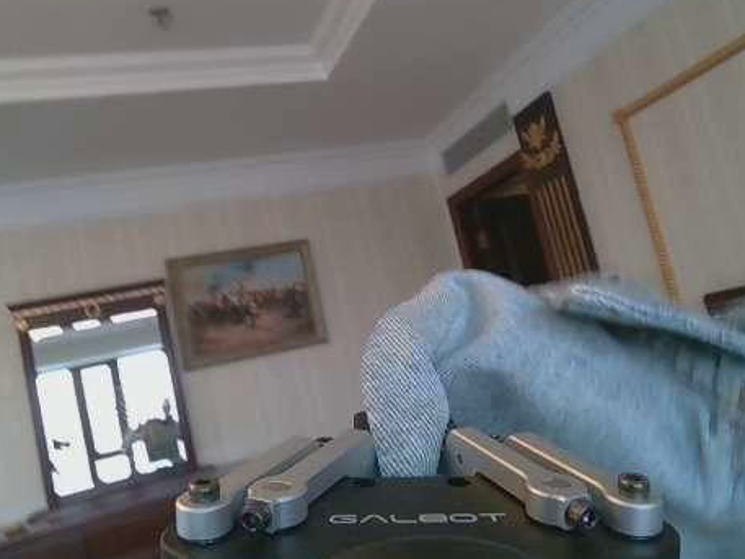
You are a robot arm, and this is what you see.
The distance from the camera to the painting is 3.53 meters.
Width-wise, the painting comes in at 0.82 meters.
